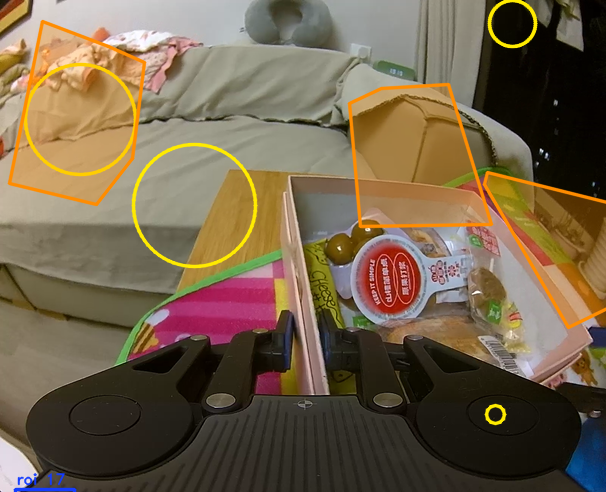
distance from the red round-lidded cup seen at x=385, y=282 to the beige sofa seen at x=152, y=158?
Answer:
606 mm
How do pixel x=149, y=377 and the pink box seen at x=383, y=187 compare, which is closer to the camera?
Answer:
The nearer one is pixel x=149, y=377.
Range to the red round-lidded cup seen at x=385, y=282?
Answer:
It's roughly 174 mm from the lens.
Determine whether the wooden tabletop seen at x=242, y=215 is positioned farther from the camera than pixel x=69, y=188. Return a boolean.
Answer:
false
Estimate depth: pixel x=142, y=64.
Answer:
The depth is 710 mm.
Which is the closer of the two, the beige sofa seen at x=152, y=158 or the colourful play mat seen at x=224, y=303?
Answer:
The closer one is the colourful play mat.
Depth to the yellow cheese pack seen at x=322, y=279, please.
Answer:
198 mm from the camera.
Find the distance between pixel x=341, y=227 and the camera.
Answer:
248 mm or so.
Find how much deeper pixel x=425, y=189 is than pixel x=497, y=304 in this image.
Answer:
56 mm.
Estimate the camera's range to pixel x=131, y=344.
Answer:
The camera is 160 mm from pixel x=131, y=344.
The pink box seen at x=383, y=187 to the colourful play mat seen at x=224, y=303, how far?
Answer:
Roughly 161 mm.
